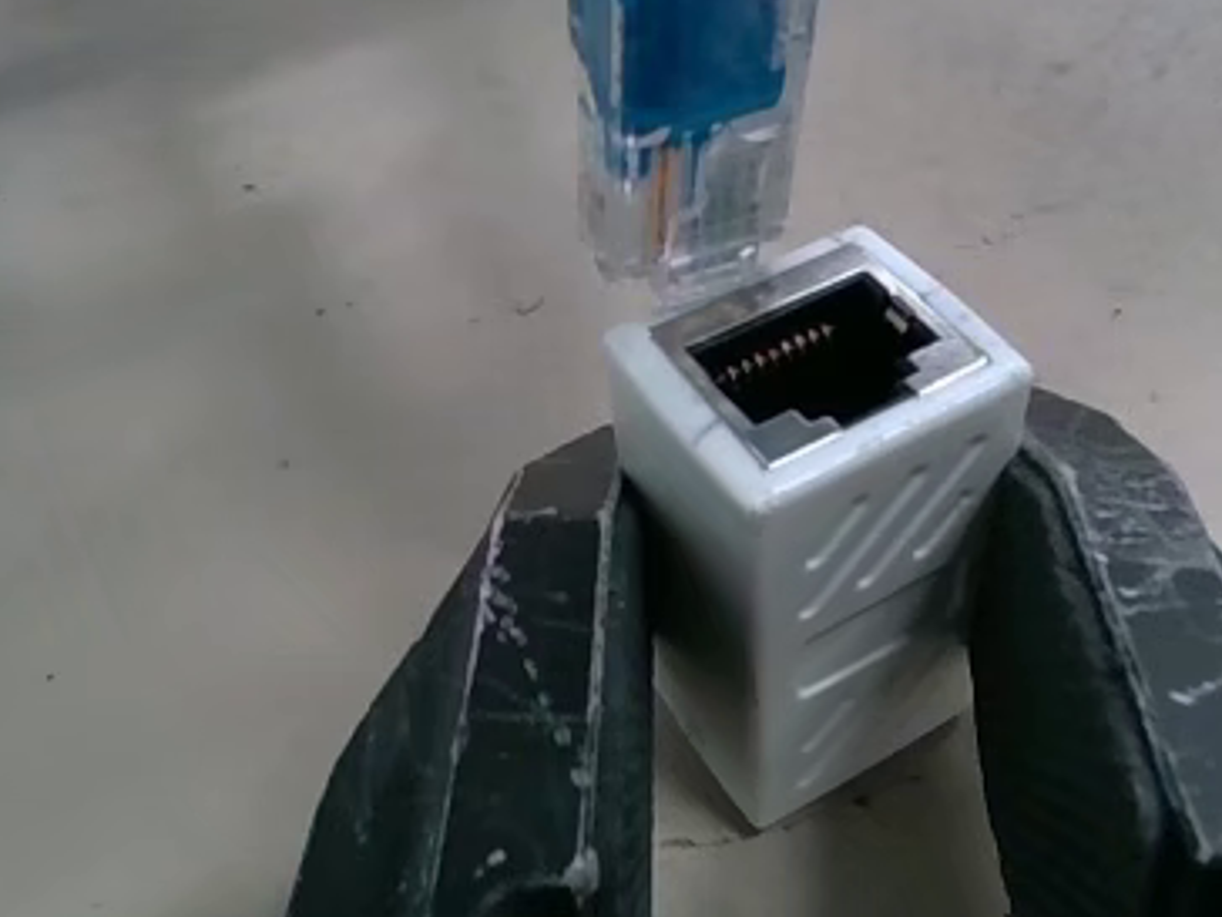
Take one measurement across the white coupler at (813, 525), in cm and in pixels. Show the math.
True span ≈ 2.4 cm
Edges: (662, 592), (1024, 432)
Span in the image = √((1024 − 662)² + (592 − 432)²) = 396 px
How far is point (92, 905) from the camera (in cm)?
8.9
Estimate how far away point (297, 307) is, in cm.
12.3
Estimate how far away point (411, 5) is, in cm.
15.1
